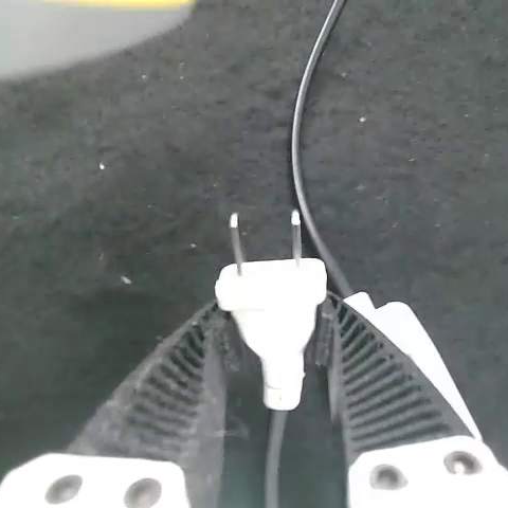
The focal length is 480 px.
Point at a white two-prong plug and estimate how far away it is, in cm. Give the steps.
Pixel: (271, 296)
Edges: (216, 294), (315, 317)
Span in the image = √((315 - 216)² + (317 - 294)²) = 102 px
Real span ≈ 2.5 cm
Distance = focal length × real span / span in the image = 480 × 2.5 / 102 = 11.8 cm
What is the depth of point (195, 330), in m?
0.111
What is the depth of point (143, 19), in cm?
17.0
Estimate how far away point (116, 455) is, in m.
0.078
